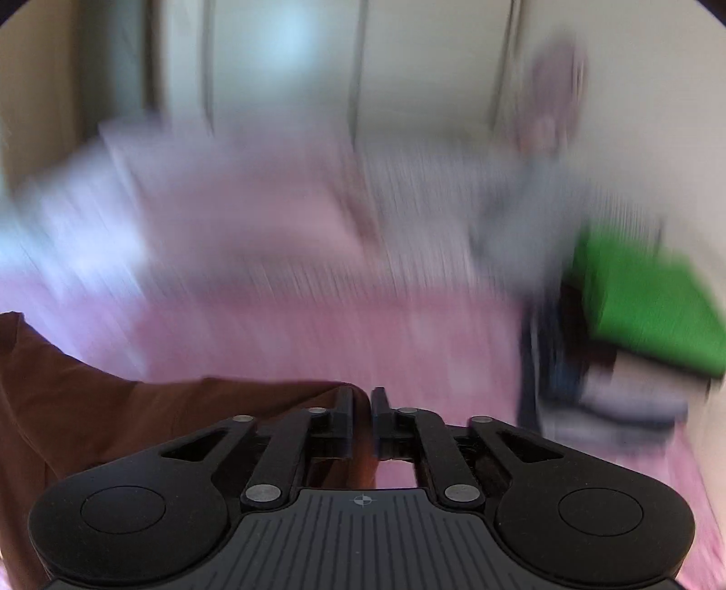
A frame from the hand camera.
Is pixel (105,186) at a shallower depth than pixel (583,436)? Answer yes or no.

No.

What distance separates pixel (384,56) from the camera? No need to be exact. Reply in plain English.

1129 millimetres from the camera.

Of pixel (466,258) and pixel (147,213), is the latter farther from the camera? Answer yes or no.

No.

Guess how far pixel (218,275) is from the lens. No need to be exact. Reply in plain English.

Pixel (218,275) sits about 625 millimetres away.

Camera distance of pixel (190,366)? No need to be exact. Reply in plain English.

Roughly 533 millimetres from the viewpoint.

